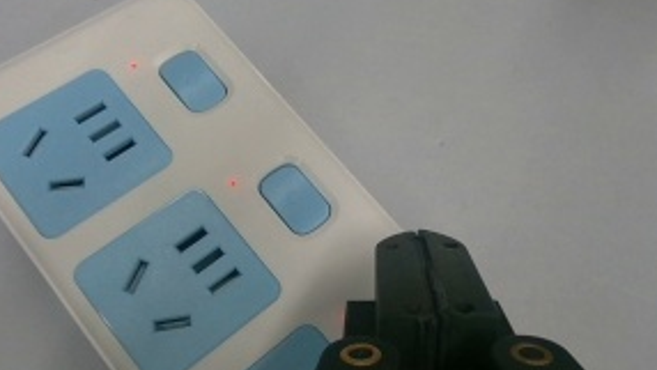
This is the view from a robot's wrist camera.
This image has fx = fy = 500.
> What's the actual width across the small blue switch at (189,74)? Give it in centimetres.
1 centimeter.
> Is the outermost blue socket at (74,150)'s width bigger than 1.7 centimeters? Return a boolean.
True
